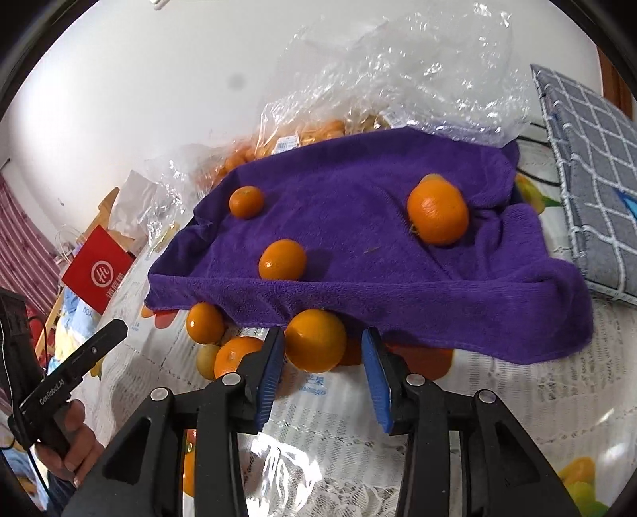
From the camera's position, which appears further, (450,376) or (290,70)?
(290,70)

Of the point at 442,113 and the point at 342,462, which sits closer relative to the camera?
the point at 342,462

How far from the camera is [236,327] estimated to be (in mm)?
177

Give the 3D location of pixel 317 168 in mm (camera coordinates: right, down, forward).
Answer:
(-7, -124, 279)

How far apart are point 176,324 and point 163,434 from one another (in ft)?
0.64

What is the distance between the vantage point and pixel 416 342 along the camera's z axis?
0.12 meters

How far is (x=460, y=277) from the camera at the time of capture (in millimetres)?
126

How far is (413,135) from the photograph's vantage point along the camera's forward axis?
0.21 m

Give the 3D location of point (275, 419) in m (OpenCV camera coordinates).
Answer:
(-0.028, 0.086, 0.122)

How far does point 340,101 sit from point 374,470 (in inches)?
16.35

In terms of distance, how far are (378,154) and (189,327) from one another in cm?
24.8

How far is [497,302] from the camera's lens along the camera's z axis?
0.09 meters

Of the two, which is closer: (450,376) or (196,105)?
(450,376)

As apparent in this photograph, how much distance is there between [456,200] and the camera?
0.12 m

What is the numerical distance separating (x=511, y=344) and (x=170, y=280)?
0.26 m

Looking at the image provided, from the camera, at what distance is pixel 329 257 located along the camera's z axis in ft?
0.60

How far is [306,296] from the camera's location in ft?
0.42

